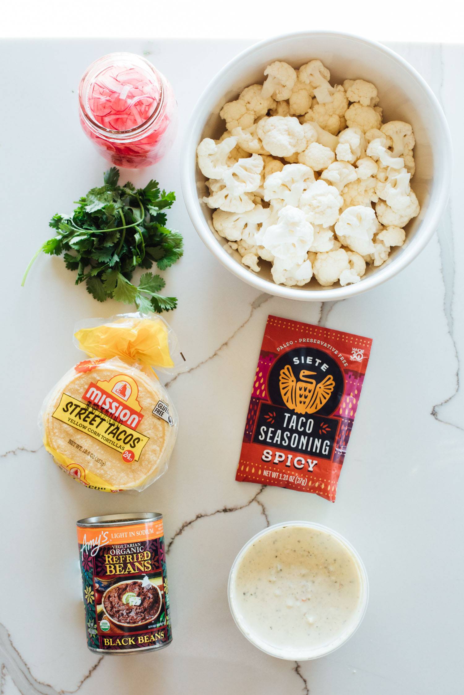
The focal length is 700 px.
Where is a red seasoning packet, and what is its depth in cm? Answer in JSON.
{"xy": [302, 406], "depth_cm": 59.8}
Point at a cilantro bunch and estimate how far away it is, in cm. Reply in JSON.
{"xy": [118, 242], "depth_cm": 57.0}
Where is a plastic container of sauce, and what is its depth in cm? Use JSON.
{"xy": [298, 591], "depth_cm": 57.4}
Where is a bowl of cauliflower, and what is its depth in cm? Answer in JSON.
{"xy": [316, 165], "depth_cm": 53.5}
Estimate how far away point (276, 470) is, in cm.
59.7
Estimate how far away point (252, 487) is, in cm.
60.1
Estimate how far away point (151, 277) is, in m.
0.581
